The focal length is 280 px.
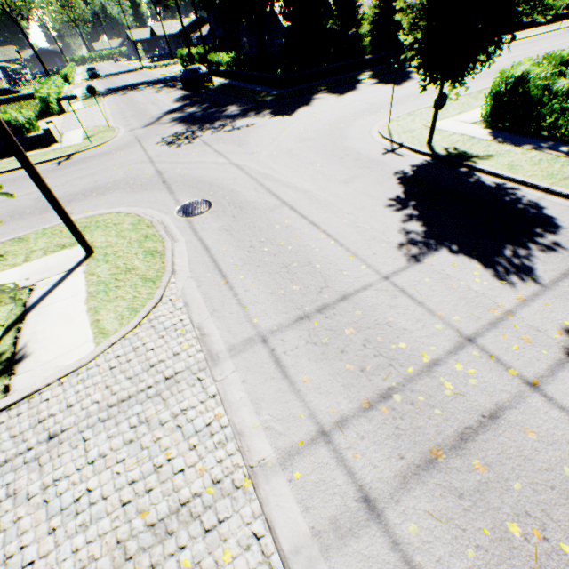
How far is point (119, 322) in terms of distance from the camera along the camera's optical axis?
5488mm

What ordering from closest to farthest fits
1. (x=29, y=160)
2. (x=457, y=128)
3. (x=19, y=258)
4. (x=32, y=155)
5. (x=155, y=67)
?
(x=29, y=160), (x=19, y=258), (x=457, y=128), (x=32, y=155), (x=155, y=67)

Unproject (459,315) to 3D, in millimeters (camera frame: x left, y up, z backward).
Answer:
(-2936, -515, -4781)

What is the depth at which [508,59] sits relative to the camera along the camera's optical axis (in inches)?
794

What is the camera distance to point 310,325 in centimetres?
498

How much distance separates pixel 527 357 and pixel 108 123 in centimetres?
2617

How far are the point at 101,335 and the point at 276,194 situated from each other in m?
6.11

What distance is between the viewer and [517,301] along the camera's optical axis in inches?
191

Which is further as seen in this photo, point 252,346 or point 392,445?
point 252,346

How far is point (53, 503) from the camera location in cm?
345

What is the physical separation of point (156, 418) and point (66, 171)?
14.4 m

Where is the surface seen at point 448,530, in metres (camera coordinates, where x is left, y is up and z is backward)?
(-1.66, -2.49, -2.88)

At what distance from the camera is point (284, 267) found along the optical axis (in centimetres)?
625

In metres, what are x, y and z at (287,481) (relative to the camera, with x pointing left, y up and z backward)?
(-0.04, -2.31, -3.34)

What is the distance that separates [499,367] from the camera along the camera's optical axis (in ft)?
13.3

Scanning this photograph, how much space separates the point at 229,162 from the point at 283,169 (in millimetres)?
2588

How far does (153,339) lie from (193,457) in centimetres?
228

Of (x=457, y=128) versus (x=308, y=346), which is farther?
(x=457, y=128)

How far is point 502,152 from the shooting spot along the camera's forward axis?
29.4 ft

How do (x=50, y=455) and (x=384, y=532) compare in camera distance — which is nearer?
(x=384, y=532)

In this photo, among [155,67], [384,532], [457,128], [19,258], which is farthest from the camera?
[155,67]

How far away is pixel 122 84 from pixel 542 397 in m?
53.5

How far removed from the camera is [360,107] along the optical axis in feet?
50.6
